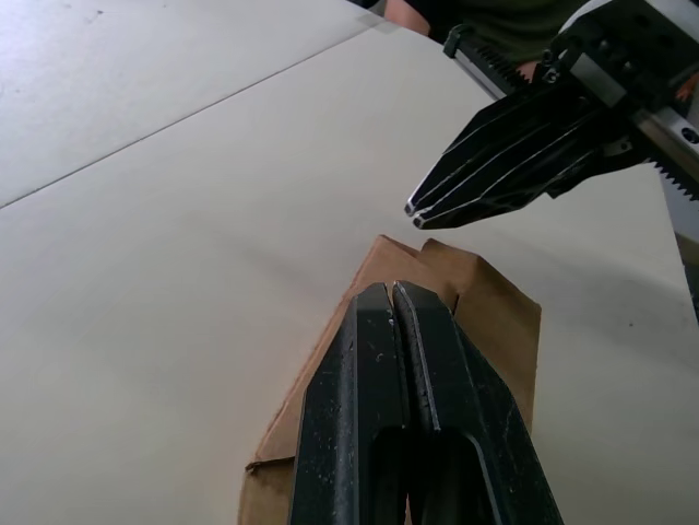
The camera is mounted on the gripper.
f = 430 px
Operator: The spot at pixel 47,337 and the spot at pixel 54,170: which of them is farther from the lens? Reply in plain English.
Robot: Probably the spot at pixel 54,170.
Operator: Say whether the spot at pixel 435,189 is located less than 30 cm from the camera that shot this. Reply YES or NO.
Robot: YES
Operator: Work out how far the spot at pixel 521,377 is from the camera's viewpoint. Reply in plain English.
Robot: The depth is 12.9 cm.
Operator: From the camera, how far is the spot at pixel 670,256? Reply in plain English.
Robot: That's 34.2 cm.
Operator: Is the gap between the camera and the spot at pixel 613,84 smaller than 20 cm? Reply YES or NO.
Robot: YES
